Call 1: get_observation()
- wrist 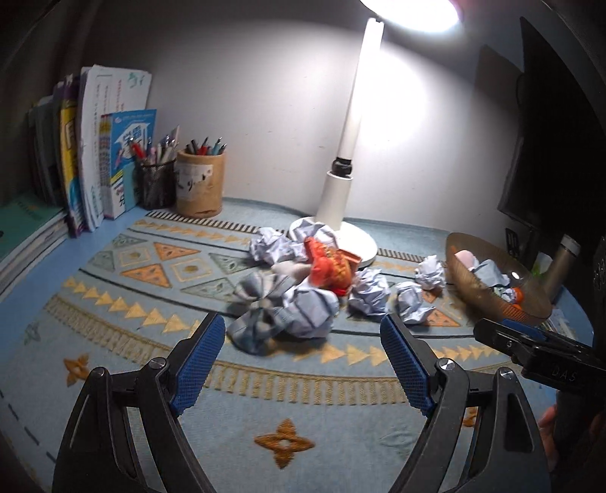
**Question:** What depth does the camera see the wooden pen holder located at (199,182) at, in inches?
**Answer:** ~14.5 inches

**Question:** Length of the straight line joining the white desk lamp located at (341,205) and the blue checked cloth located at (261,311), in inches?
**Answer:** ~10.2 inches

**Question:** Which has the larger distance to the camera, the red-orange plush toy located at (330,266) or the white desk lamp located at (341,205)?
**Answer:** the white desk lamp

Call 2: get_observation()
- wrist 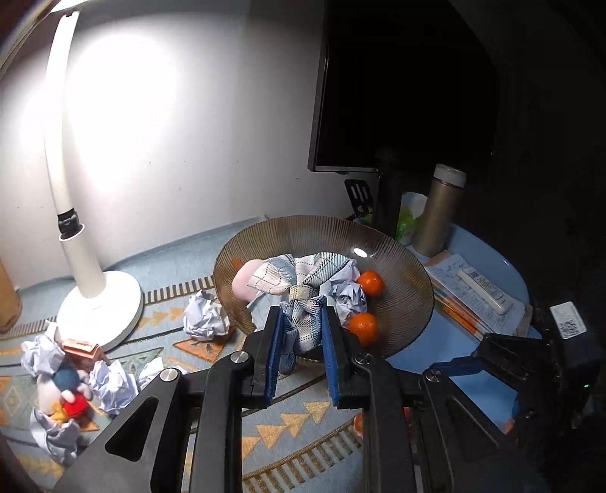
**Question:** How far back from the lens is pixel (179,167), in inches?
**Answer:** ~12.1 inches

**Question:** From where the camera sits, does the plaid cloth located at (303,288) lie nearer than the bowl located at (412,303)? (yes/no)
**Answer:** yes

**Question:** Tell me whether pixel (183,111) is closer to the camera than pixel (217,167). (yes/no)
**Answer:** yes

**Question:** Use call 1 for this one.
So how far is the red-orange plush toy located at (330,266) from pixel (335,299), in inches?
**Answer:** ~1.4 inches

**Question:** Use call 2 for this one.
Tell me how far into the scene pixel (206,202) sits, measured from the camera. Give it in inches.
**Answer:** ~14.3 inches

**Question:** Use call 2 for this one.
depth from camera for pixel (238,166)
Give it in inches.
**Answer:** ~14.2 inches

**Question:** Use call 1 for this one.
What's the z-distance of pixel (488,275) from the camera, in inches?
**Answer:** ~10.0 inches

